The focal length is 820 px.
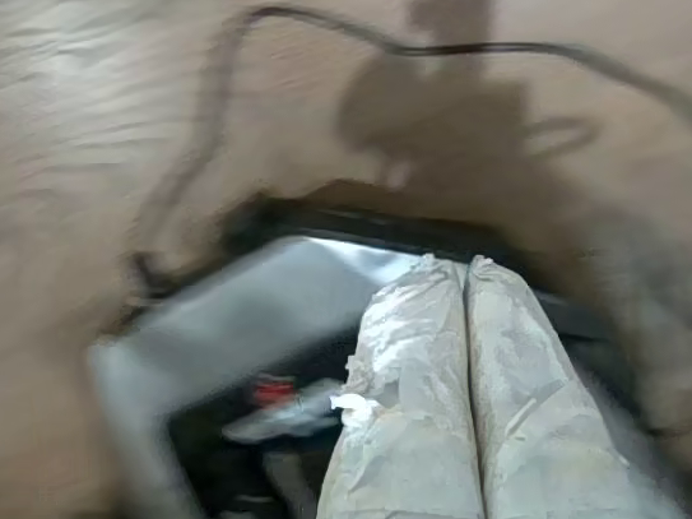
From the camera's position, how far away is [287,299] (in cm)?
74.6

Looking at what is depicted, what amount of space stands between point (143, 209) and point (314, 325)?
329 millimetres

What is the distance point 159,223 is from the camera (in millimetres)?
991

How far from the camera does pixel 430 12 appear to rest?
855mm

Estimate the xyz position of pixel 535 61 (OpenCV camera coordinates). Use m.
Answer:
(0.198, -0.203, 0.864)

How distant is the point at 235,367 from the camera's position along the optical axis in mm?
779

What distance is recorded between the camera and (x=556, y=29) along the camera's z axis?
2.782 ft

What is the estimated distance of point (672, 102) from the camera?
34.16 inches

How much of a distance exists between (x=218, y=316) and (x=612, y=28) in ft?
1.601

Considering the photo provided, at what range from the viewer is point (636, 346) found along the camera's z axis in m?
0.992

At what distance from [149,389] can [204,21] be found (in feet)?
1.264

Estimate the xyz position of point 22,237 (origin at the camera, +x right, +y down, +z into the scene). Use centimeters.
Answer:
(-38.9, -2.4, 101.8)

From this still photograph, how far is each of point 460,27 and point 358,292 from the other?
31.4 cm

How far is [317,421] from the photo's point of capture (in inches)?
31.52

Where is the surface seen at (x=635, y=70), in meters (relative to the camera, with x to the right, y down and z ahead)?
(0.301, -0.194, 0.858)

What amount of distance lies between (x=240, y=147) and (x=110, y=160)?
0.152m

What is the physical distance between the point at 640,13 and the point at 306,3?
336 millimetres

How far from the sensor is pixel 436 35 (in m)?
0.864
